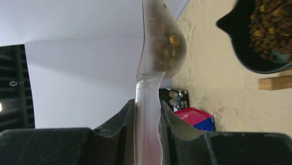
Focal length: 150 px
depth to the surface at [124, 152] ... 2.8 inches
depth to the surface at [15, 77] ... 87.0 inches
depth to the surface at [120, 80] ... 39.2 inches
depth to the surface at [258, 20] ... 8.2 inches
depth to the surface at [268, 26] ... 7.4 inches
